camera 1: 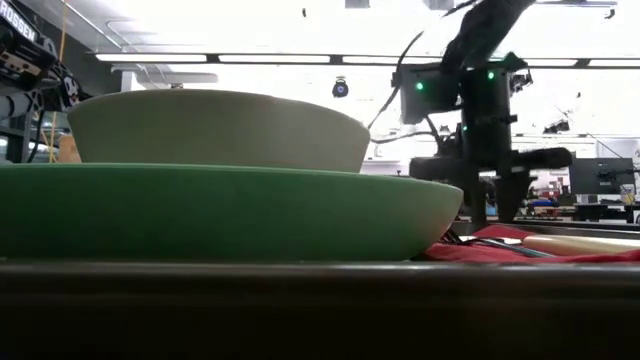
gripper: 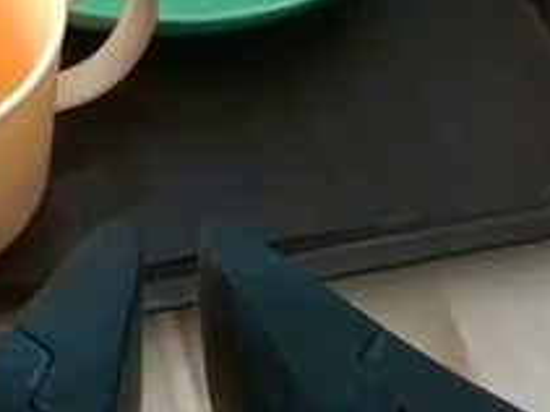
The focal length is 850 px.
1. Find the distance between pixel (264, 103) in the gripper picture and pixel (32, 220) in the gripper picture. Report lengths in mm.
94 mm
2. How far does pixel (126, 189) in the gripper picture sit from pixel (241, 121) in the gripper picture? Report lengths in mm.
50 mm
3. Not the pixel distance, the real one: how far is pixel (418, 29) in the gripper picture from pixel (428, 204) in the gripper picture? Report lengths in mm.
77 mm
